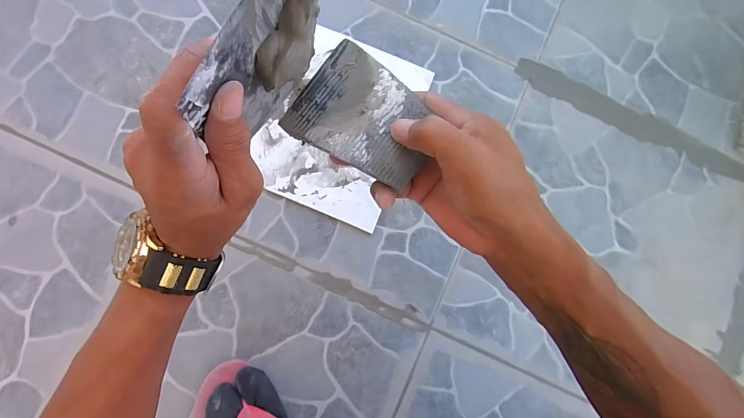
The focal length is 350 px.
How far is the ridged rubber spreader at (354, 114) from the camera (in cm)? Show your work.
Edge pixels: (309, 79), (422, 166)
Actual size ≈ 10.3 cm
Apparent size = √((422 − 309)² + (166 − 79)²) = 143 px
Distance from the camera = focal length × actual size / apparent size = 350 × 10.3 / 143 = 25.2 cm
